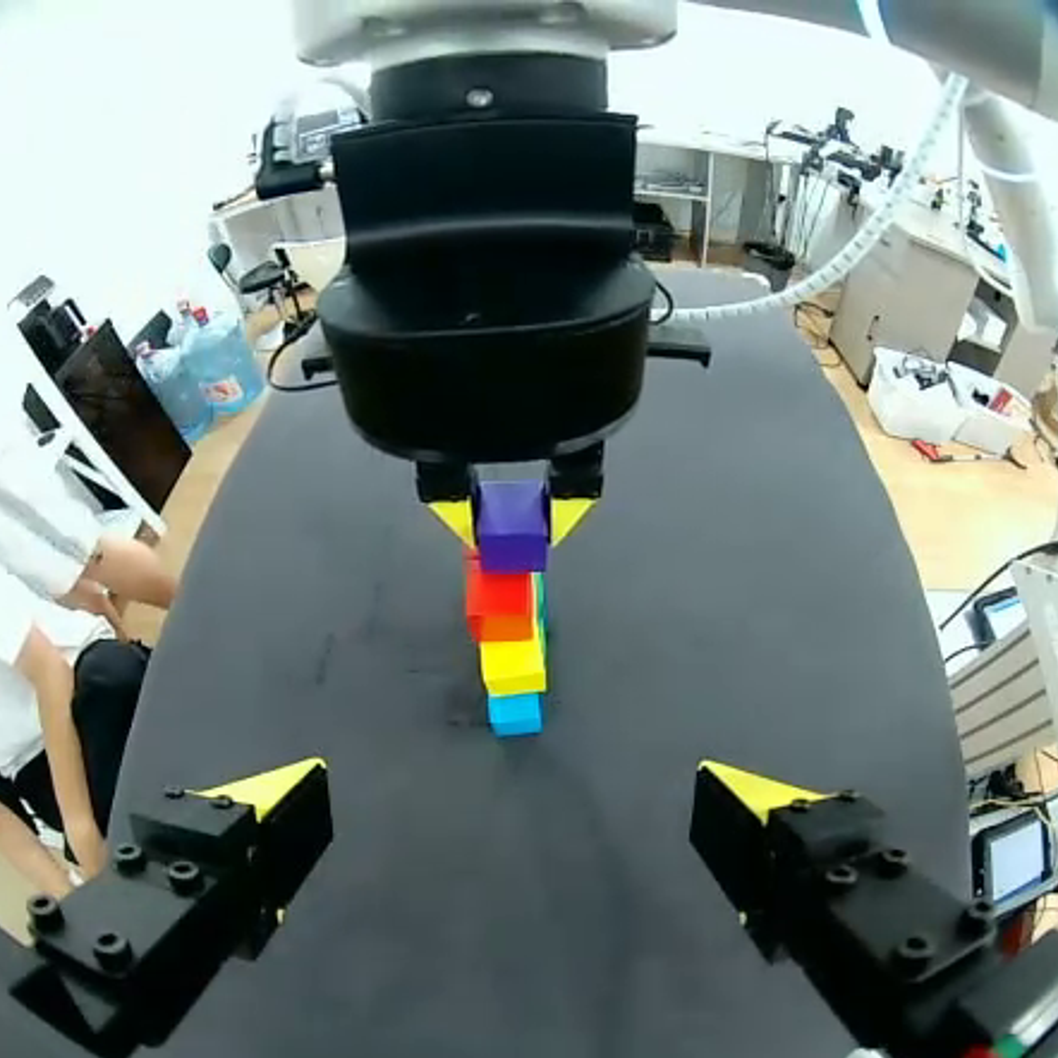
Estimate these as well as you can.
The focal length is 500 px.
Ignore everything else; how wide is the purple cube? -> Around 31 mm across.
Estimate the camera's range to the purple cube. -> 223 mm or so.
